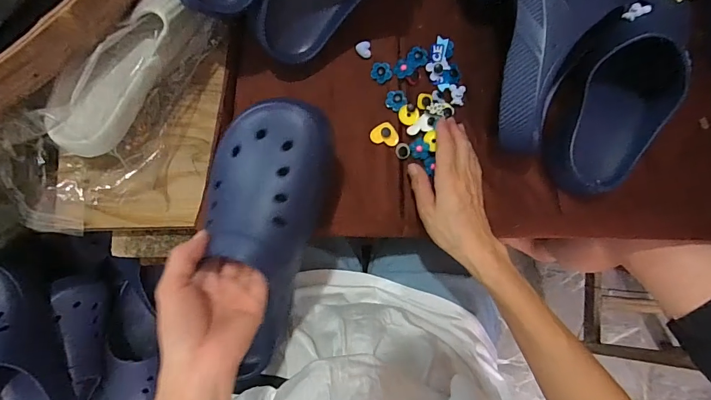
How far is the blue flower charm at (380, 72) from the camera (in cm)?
46.5
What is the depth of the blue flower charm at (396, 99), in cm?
46.2
